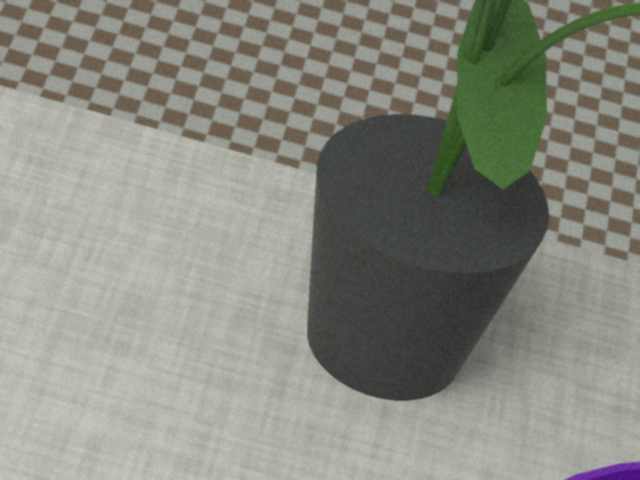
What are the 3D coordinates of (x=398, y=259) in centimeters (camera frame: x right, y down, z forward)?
(2.6, 0.6, 79.0)

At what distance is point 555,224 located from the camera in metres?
2.362

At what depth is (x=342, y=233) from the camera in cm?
80.0

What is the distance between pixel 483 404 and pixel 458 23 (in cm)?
175.7

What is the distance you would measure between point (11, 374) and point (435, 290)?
149 millimetres

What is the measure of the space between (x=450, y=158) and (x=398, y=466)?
0.357ft

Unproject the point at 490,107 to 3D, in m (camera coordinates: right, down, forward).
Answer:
(0.056, -0.043, 0.777)

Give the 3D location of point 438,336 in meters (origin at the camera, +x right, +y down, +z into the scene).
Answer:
(0.041, 0.033, 0.819)

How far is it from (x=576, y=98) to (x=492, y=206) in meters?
1.727

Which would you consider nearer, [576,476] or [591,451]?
[576,476]

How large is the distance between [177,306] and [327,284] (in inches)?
2.59

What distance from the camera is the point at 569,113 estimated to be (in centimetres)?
250.6

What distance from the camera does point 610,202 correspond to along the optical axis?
7.898 feet

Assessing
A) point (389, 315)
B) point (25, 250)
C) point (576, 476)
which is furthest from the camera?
point (25, 250)

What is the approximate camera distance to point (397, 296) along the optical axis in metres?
0.803

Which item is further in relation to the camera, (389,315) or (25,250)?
(25,250)

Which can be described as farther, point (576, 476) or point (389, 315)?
point (389, 315)

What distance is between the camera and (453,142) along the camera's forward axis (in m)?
0.802

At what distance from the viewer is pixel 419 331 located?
32.12 inches

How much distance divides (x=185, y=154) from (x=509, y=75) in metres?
0.190

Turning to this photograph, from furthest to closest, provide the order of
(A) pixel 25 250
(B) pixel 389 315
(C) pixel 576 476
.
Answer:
(A) pixel 25 250 → (B) pixel 389 315 → (C) pixel 576 476

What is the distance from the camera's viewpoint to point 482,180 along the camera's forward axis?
831 millimetres

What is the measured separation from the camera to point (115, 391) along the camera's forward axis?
82.1 cm
